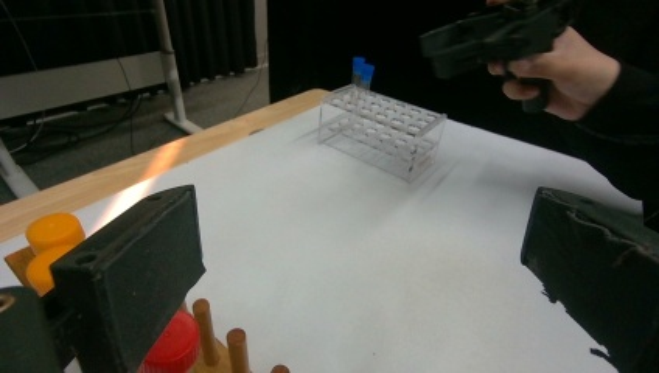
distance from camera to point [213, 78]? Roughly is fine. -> 246 cm
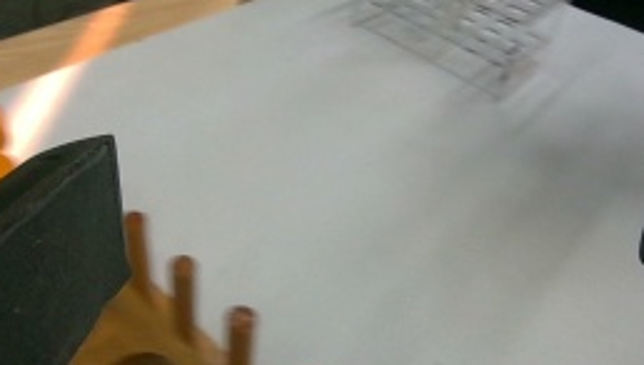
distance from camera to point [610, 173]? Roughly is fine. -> 38 cm
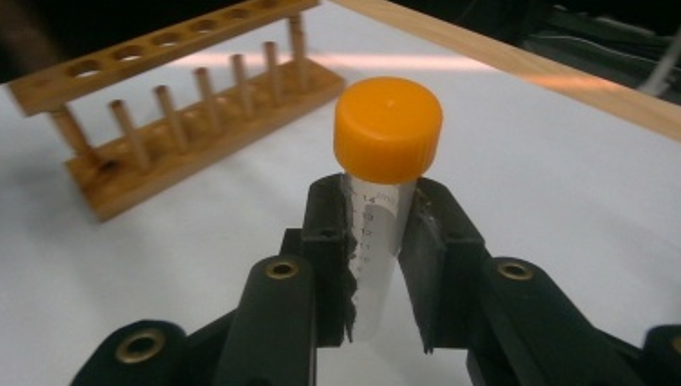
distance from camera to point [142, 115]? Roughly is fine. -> 36 cm
